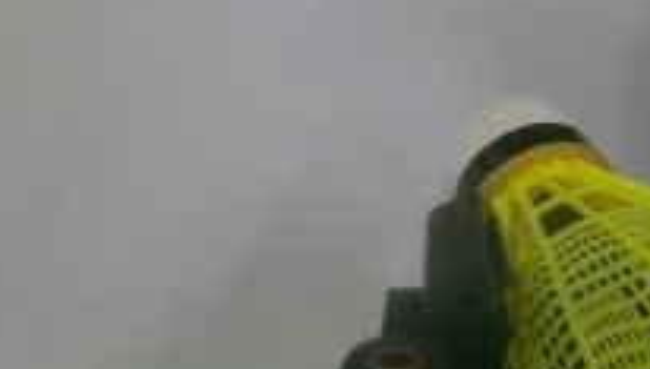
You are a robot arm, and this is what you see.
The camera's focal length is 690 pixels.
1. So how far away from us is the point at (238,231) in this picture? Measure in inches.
~6.3 in
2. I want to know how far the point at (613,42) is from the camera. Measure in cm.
~22.5 cm
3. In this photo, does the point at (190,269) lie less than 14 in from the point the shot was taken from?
Yes
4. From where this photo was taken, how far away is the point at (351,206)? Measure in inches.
~6.6 in
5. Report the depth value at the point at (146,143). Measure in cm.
~17.1 cm
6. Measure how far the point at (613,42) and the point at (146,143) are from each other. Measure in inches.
~6.1 in
